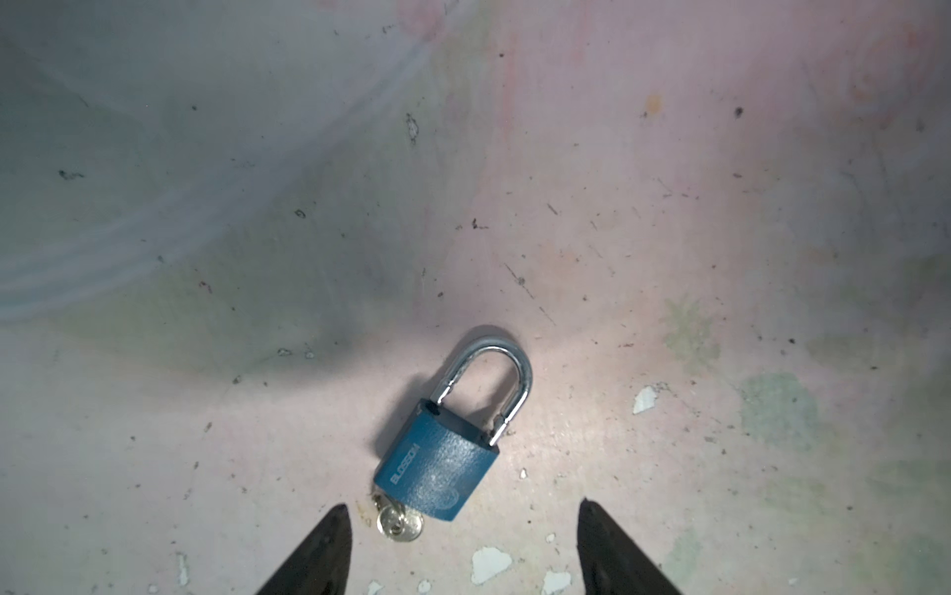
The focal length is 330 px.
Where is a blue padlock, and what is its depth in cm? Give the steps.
Pixel: (437, 474)
Edges: (420, 401), (498, 449)
Apparent span = sqrt((498 - 420)^2 + (449 - 401)^2) = 92 px
Real span: about 3.7 cm
Depth = focal length * real span / apparent span = 330 * 3.7 / 92 = 13.3 cm
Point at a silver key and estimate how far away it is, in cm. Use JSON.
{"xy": [399, 524], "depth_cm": 14.8}
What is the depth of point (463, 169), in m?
0.12
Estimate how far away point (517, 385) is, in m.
0.14
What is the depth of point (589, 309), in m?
0.13
